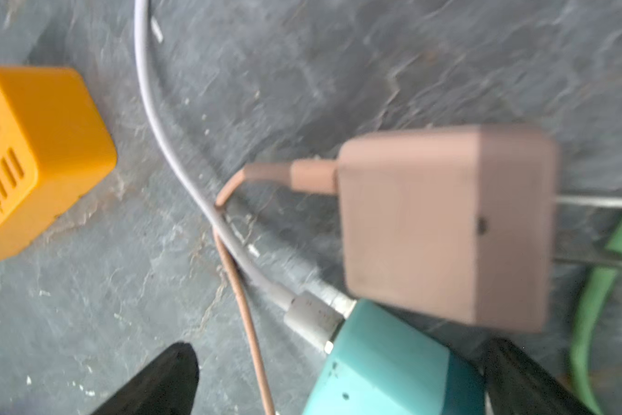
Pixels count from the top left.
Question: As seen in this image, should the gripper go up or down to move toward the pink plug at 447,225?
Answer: Up

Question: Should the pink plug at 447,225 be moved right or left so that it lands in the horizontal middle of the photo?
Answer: Left

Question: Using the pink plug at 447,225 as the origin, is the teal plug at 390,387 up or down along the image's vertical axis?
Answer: Down

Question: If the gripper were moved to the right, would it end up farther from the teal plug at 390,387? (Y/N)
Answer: N

